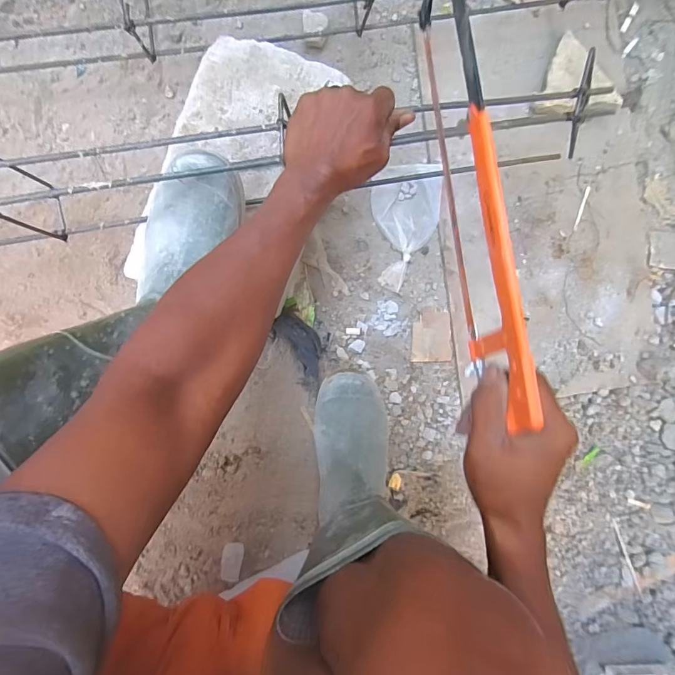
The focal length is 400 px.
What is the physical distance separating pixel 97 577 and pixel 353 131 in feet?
1.193

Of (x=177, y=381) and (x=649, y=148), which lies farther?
(x=649, y=148)

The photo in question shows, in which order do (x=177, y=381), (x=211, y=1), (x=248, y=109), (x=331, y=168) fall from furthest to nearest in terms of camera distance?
(x=211, y=1) → (x=248, y=109) → (x=331, y=168) → (x=177, y=381)

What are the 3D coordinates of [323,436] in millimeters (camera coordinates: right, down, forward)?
(-19, 133, 534)

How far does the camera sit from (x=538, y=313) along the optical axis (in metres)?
0.603

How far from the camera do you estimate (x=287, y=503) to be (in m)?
0.584

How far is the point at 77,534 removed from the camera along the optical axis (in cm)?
15.8

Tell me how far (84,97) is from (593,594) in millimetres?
1057

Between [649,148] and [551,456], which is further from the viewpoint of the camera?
[649,148]

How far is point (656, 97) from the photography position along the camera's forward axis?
60.3 centimetres

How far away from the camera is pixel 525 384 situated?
265 mm

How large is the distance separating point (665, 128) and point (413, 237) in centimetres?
42.7

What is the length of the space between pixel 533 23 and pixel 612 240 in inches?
13.57

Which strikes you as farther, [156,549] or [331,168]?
[156,549]

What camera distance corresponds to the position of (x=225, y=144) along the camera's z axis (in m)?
0.501

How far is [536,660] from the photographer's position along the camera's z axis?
0.144m

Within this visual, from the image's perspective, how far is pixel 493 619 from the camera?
0.157 metres

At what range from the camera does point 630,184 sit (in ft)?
1.999

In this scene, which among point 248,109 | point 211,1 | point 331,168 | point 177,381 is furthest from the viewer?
point 211,1

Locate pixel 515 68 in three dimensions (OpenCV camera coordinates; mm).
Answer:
(266, -402, 593)

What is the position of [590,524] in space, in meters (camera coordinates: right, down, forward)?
(0.400, 0.295, 0.626)

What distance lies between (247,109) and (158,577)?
2.118 ft

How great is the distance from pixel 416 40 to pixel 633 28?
332mm
